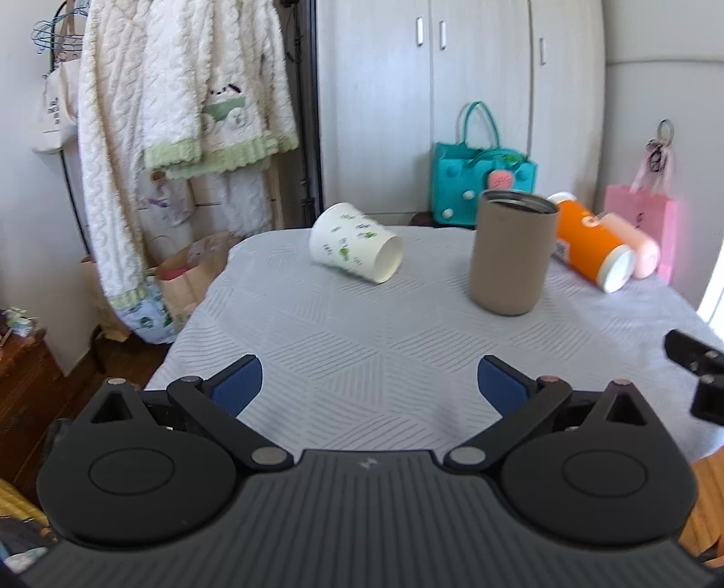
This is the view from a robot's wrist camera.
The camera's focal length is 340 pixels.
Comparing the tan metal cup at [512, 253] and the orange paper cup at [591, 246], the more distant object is the orange paper cup.
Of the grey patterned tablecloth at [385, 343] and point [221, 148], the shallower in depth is the grey patterned tablecloth at [385, 343].
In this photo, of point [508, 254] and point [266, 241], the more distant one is point [266, 241].
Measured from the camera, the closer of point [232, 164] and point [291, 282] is point [291, 282].
